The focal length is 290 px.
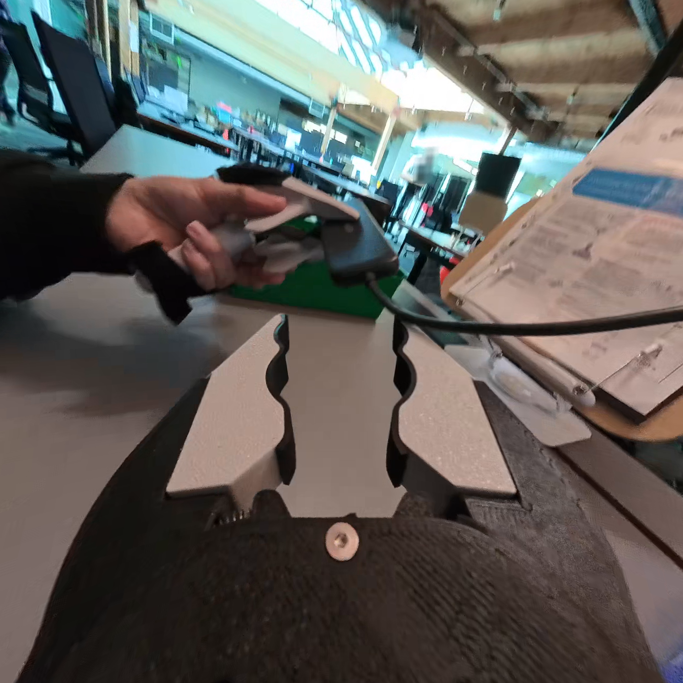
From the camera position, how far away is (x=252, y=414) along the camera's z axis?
0.258ft

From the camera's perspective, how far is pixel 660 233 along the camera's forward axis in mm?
345

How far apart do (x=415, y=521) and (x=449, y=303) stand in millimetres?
469

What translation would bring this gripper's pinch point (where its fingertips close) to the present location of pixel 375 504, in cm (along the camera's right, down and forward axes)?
(2.8, 14.9, 8.4)

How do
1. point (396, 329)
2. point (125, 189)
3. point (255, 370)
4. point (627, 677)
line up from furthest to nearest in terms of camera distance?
point (125, 189), point (396, 329), point (255, 370), point (627, 677)

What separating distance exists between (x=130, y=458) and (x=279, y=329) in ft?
0.212

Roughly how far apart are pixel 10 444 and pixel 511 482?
0.280 meters

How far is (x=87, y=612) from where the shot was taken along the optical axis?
0.147ft

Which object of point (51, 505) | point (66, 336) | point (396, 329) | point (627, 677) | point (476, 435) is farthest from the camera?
point (66, 336)

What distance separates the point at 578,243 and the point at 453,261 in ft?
5.864

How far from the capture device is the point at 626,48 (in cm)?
381.6

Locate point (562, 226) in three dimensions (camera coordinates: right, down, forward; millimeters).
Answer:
(323, -169, 419)

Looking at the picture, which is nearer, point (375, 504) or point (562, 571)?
point (562, 571)

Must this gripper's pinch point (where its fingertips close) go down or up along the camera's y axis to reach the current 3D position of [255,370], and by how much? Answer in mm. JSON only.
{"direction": "down", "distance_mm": 24}

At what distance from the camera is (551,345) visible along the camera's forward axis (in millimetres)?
359

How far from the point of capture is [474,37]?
4.661 meters

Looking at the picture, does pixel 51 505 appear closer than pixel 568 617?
No

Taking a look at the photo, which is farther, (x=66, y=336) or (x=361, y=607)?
(x=66, y=336)

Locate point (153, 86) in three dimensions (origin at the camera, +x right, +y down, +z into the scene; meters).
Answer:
(-2.798, -3.795, 4.272)

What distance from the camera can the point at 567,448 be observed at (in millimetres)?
408

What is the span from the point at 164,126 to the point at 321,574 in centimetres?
318.9

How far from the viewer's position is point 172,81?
14.780ft

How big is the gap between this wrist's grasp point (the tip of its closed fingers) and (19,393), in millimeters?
251

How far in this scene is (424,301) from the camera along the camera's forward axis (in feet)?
2.476

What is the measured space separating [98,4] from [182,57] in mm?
1343

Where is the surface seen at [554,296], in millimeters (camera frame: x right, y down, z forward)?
(285, -60, 385)

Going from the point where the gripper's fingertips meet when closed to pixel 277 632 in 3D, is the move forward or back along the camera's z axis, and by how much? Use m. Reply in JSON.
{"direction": "back", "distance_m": 0.113}
